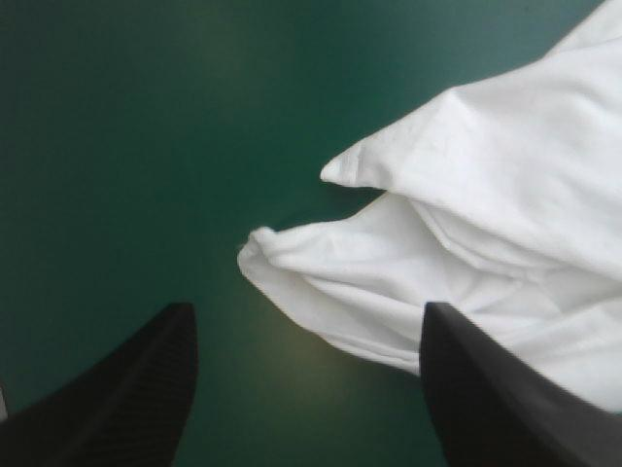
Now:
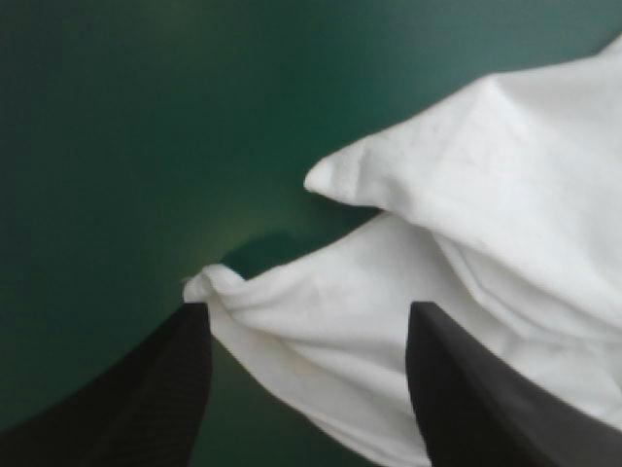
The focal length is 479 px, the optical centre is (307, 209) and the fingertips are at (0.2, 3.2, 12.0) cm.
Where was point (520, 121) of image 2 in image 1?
[471, 117]
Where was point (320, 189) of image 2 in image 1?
[331, 178]
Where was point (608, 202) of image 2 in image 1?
[534, 168]
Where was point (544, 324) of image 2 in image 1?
[493, 257]
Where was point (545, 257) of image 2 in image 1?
[488, 208]
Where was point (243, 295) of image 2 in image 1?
[276, 243]
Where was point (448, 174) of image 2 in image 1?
[418, 158]
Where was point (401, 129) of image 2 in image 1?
[386, 131]
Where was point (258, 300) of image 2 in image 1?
[287, 247]
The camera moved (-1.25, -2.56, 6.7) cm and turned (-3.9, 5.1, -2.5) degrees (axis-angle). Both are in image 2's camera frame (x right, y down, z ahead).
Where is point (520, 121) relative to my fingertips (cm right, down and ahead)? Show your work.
Same point in image 1: (471, 117)
Lens distortion: small
With the camera's turn undone = (471, 117) rotated by (3.9, -5.1, 2.5) degrees = (431, 92)
Disparity in x = 431 - 520 = -89 px
Pixels from centre = 431 - 307 = 124 px
Depth = (focal length * move right - pixels from centre * move ahead) / disparity = (479 * (-1.25) - 124 * 6.7) / (-89) = (-598.75 - 830.8) / (-89) = -1429.55 / (-89) = 16.1 cm
Right of the camera = (x - centre x) * depth / focal length = (520 - 307) * 16.1 / 479 = 7.2 cm
Down from the camera = (y - centre y) * depth / focal length = (121 - 209) * 16.1 / 479 = -3.0 cm
From the fingertips = (right, down, depth) - fingertips = (7.2, -3.0, 16.1) - (0.2, 3.2, 12.0) = (7.0, -6.2, 4.1) cm
Between the fingers? no
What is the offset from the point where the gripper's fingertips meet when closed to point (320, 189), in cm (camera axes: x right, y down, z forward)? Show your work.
Same point in image 1: (331, 178)
Lens distortion: small
With the camera's turn undone = (331, 178) rotated by (3.9, -5.1, 2.5) degrees = (290, 145)
Disparity in y = 145 - 189 = -44 px
Pixels from centre = 145 - 209 = -64 px
Depth = (focal length * move down - pixels from centre * move ahead) / disparity = (479 * (-2.56) - (-64) * 6.7) / (-44) = (-1226.24 - (-428.8)) / (-44) = -797.44 / (-44) = 18.1 cm
Right of the camera = (x - centre x) * depth / focal length = (320 - 307) * 18.1 / 479 = 0.5 cm
Down from the camera = (y - centre y) * depth / focal length = (189 - 209) * 18.1 / 479 = -0.8 cm
From the fingertips = (right, down, depth) - fingertips = (0.5, -0.8, 18.1) - (0.2, 3.2, 12.0) = (0.3, -4.0, 6.1) cm
Between the fingers? no
